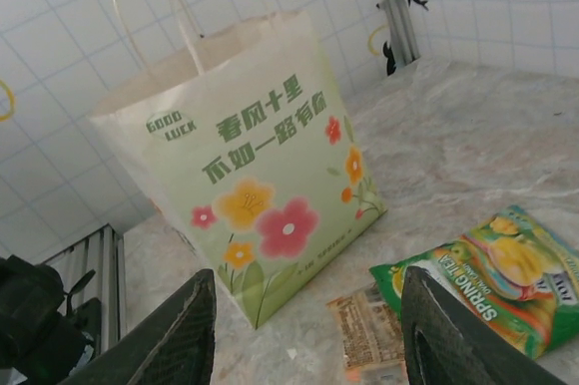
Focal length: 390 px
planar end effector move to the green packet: right by 7.0 in, down by 6.2 in
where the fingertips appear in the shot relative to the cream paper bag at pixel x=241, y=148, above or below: below
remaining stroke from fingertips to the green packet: 5.9 in
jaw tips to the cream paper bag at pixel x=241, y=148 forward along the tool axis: 8.9 in
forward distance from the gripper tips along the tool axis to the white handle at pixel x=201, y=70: 8.8 in
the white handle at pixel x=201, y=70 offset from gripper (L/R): left by 3.2 in
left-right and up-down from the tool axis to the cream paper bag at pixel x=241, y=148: left by 2.2 in, down by 2.9 in
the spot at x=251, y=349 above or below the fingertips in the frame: below
